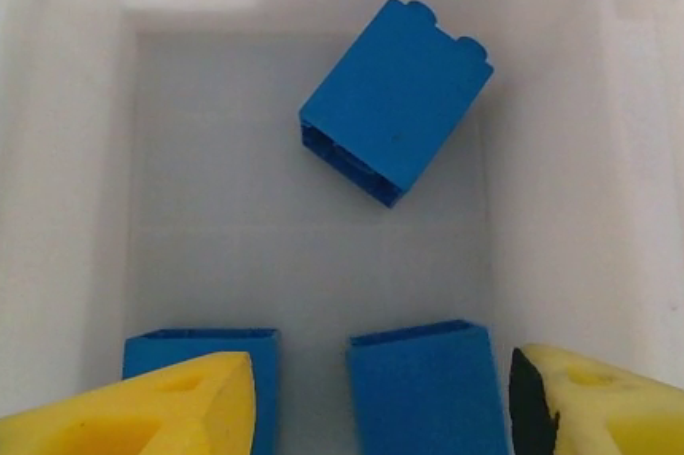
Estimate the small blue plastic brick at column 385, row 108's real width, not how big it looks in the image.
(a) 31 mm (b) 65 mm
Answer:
(a)
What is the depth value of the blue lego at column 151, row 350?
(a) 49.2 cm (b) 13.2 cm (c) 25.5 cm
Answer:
(b)
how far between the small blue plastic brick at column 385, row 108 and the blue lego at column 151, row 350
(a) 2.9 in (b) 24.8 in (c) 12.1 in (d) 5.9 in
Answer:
(a)
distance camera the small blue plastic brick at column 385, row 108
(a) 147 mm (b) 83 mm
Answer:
(a)
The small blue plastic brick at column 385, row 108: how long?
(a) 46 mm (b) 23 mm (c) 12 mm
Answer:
(a)
